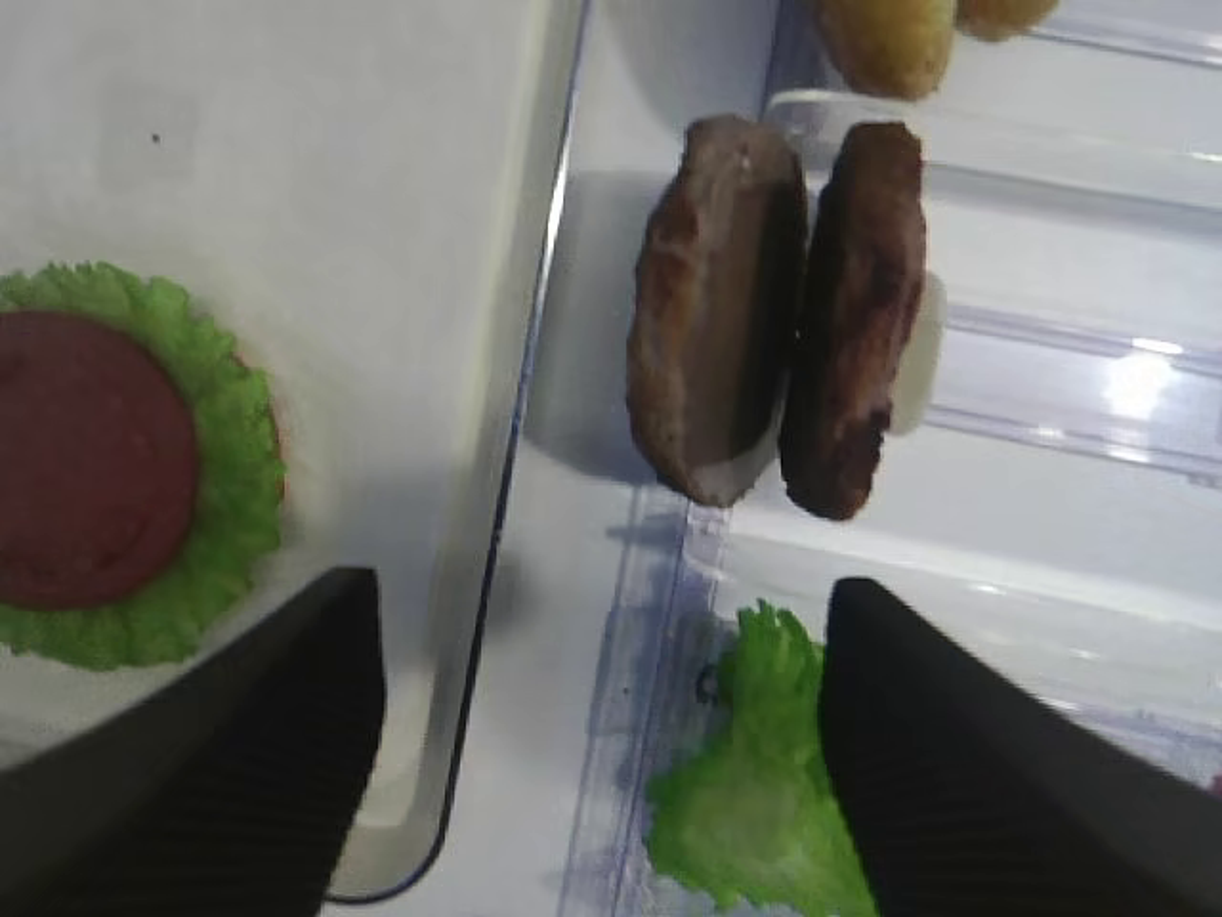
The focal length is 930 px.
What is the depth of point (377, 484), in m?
0.285
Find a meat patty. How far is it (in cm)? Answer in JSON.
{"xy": [100, 453], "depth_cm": 26.2}
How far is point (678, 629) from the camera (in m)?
0.284
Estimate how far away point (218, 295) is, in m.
0.284
